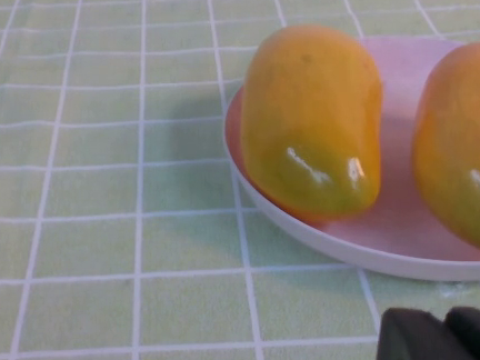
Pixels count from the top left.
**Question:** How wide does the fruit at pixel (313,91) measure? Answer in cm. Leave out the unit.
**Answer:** 5.9

